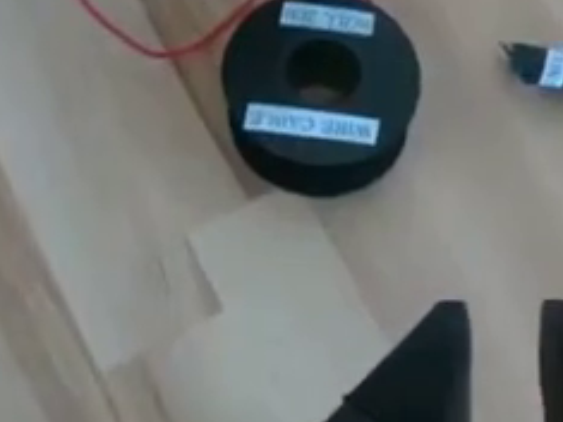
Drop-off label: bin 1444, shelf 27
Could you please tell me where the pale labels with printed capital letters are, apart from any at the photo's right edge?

On the black spool

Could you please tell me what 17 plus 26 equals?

17 plus 26 equals 43.

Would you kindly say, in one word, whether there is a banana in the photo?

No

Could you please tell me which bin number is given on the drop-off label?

The drop-off label gives bin 1444.

Estimate the real-world distance between the black spool at x=319, y=92 and the spot at x=334, y=267. Answer in cm.

6.3 cm

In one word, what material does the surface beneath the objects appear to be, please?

Wood

